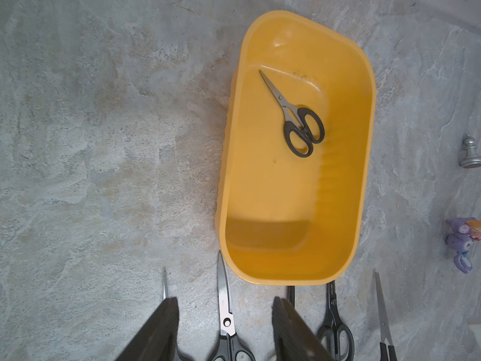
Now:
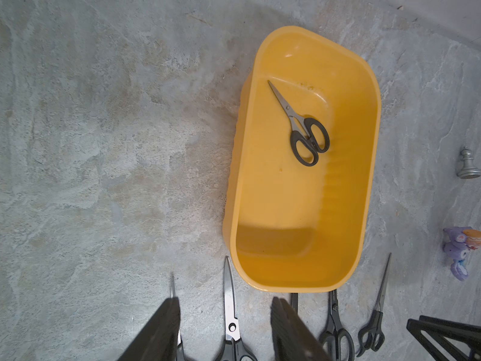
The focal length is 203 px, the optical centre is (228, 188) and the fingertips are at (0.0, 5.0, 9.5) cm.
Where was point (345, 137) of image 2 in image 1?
[340, 127]
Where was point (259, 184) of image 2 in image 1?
[252, 177]
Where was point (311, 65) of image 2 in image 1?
[302, 52]
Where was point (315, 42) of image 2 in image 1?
[306, 27]
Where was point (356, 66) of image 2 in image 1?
[350, 52]
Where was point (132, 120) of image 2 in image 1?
[120, 113]
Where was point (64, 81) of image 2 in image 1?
[49, 74]
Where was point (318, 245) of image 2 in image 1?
[314, 238]
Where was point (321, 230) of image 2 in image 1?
[317, 223]
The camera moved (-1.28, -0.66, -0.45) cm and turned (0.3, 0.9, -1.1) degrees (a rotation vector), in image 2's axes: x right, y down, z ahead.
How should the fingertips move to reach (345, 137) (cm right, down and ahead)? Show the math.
Same point in image 1: (340, 127)
Lens distortion: small
Corrected for the turn = (340, 127) rotated by (-0.3, -0.9, 1.1) degrees = (337, 131)
Shift in x = 337 − 345 = -8 px, too small to triangulate
Depth ≈ 26.9 cm
Right of the camera ≈ 15.5 cm
Down from the camera ≈ -6.3 cm
From the fingertips = (right, down, depth) − fingertips = (15.5, -6.3, 26.9) − (0.0, 5.0, 9.5) = (15.5, -11.3, 17.4) cm
Between the fingers? no
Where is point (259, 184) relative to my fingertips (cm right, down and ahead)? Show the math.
Same point in image 1: (252, 177)
Lens distortion: small
Corrected for the turn = (252, 177) rotated by (-0.3, -0.9, 1.1) degrees = (249, 179)
Shift in x = 249 − 259 = -10 px
Pixels from centre = 249 − 228 = 21 px
Depth = (focal length × move right − pixels from centre × move ahead) ÷ shift = (203 × (-1.28) − 21 × (-0.45)) ÷ (-10) = (-259.84 − (-9.45)) ÷ (-10) = -250.39 ÷ (-10) = 25.0 cm
Right of the camera = (x − centre x) × depth ÷ focal length = (259 − 228) × 25.0 ÷ 203 = 3.8 cm
Down from the camera = (y − centre y) × depth ÷ focal length = (184 − 188) × 25.0 ÷ 203 = -0.5 cm
From the fingertips = (right, down, depth) − fingertips = (3.8, -0.5, 25.0) − (0.0, 5.0, 9.5) = (3.8, -5.5, 15.5) cm
Between the fingers? no
